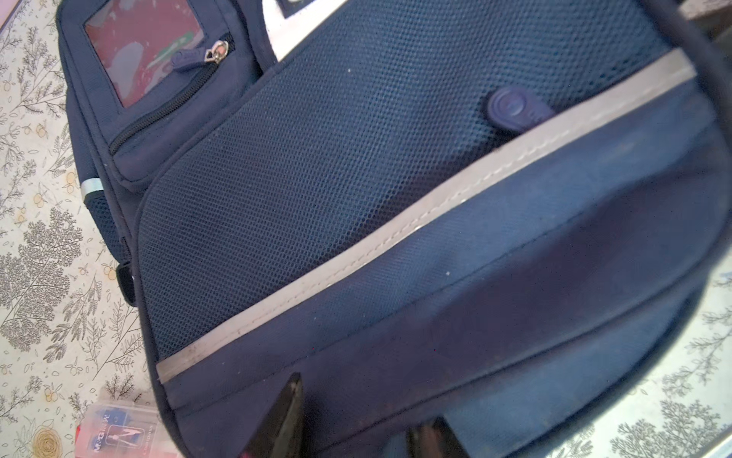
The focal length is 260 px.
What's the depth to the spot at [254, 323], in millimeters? approx. 109 mm
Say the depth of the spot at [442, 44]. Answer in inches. approx. 3.8 in
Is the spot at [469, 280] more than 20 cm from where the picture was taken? no
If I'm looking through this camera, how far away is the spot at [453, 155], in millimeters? approx. 87 mm
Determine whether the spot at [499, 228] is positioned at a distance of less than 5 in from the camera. yes
